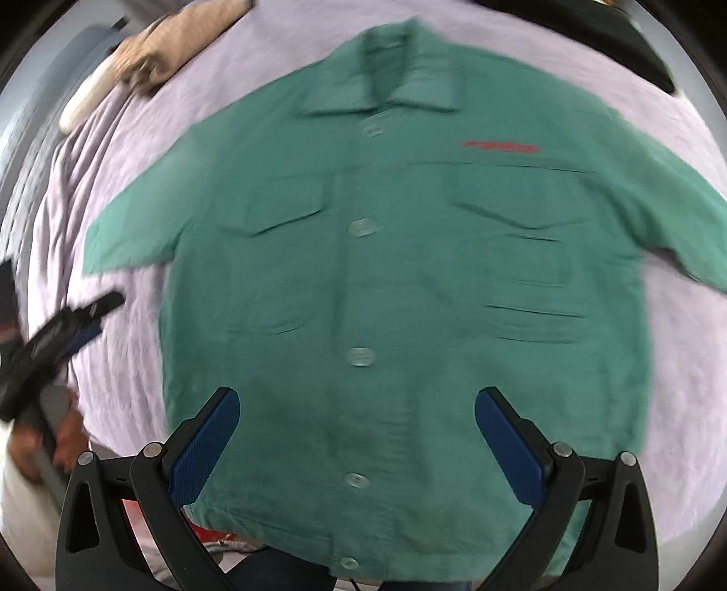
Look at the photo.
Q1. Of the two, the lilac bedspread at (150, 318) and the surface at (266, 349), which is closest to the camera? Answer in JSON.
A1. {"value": "surface at (266, 349)"}

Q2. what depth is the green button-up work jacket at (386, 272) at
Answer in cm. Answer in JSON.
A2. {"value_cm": 21.6}

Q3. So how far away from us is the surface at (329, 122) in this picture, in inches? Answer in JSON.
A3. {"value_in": 9.6}

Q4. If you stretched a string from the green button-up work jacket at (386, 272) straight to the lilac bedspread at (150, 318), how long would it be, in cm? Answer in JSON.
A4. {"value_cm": 33.2}

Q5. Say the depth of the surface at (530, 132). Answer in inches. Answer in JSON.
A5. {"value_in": 7.4}

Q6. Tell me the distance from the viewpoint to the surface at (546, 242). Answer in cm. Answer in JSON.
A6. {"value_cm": 18.8}

